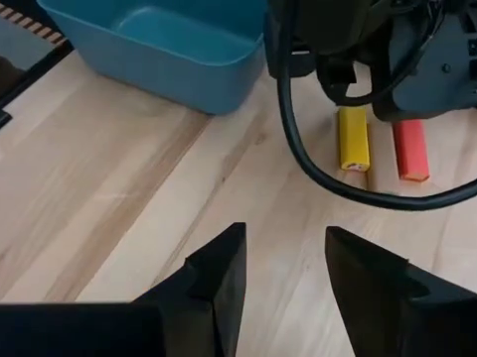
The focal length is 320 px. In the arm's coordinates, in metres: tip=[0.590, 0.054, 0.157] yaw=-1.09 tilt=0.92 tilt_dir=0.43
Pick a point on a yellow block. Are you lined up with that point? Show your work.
Yellow block: at (351, 115)
Where the gripper would land, going straight down: (257, 315)
Error right in the image ≈ 0.093 m
Error up in the image ≈ 0.182 m
Image right, in the arm's axes = (cos(yaw), sin(yaw)) = (cos(-1.09), sin(-1.09)) = (0.462, -0.887)
Image up, in the arm's axes = (-sin(yaw), cos(yaw)) = (0.887, 0.462)
Move = error right × image right + error up × image up = 0.093 × (0.462, -0.887) + 0.182 × (0.887, 0.462) = (0.204, 0.002) m
Target = tip + move = (0.590, 0.054) + (0.204, 0.002) = (0.794, 0.056) m
Length of the move = √(0.204² + 0.002²) = 0.204 m
Lined up (within 0.02 m)? 0.204 ≥ 0.02, so no
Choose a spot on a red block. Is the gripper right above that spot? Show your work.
Red block: at (408, 135)
Where the gripper would land, going straight down: (257, 315)
Error right in the image ≈ 0.147 m
Error up in the image ≈ 0.160 m
Image right, in the arm's axes = (cos(yaw), sin(yaw)) = (cos(-1.09), sin(-1.09)) = (0.462, -0.887)
Image up, in the arm's axes = (-sin(yaw), cos(yaw)) = (0.887, 0.462)
Move = error right × image right + error up × image up = 0.147 × (0.462, -0.887) + 0.160 × (0.887, 0.462) = (0.210, -0.056) m
Target = tip + move = (0.590, 0.054) + (0.210, -0.056) = (0.800, -0.002) m
Length of the move = √(0.210² + (-0.056)²) = 0.217 m
Lined up (within 0.02 m)? 0.217 ≥ 0.02, so no
